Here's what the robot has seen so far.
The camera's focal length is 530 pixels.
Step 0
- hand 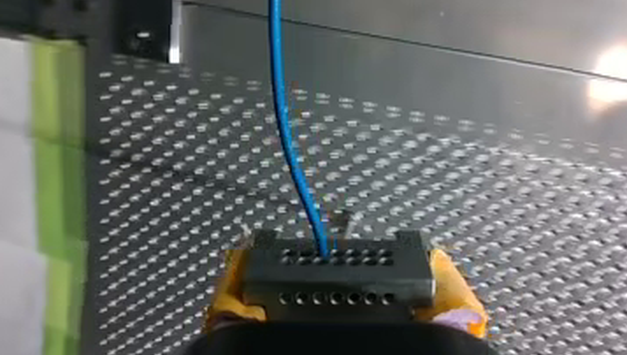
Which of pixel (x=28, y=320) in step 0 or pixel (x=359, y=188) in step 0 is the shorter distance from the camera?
pixel (x=359, y=188) in step 0

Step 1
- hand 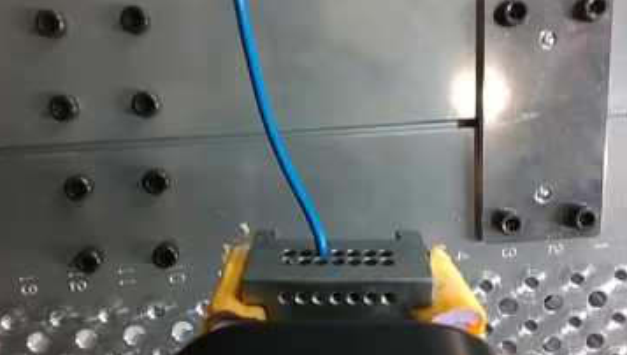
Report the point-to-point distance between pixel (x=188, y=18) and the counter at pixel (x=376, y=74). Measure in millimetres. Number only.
74

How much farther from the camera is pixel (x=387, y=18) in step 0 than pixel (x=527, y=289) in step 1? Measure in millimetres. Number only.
191

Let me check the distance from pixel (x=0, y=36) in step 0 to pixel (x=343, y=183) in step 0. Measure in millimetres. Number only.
331

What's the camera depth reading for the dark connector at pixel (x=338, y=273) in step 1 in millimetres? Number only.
111

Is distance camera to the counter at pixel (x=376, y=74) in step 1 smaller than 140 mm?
nope

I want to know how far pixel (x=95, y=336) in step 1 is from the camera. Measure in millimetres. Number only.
224

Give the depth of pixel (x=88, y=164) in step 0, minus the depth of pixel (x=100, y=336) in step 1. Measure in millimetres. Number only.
277

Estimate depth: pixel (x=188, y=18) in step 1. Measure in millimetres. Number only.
201

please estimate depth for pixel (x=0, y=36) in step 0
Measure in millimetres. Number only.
484

